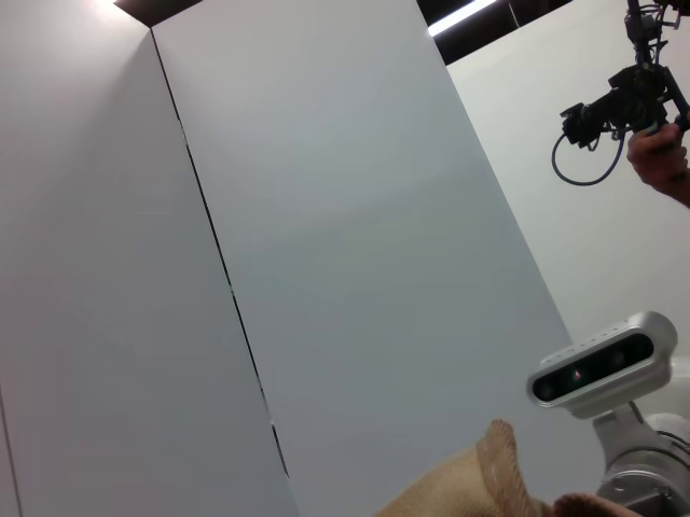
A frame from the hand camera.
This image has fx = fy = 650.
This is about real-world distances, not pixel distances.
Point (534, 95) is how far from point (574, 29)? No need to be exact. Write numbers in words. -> two hundred forty-seven millimetres
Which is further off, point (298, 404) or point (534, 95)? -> point (534, 95)
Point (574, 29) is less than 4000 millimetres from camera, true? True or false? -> true
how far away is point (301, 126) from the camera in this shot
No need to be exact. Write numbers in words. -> nine hundred sixty-five millimetres
